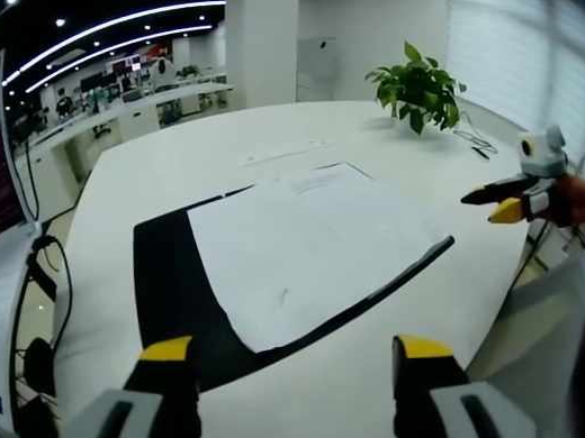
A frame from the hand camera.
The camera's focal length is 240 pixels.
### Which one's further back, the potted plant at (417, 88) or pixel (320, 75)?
pixel (320, 75)

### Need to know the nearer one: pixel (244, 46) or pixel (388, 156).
pixel (388, 156)

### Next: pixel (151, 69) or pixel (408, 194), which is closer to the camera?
pixel (408, 194)

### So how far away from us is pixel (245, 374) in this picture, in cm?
about 19.7 cm

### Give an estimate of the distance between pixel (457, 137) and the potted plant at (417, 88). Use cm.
about 44.3 cm

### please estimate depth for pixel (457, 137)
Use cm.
about 94.5 cm

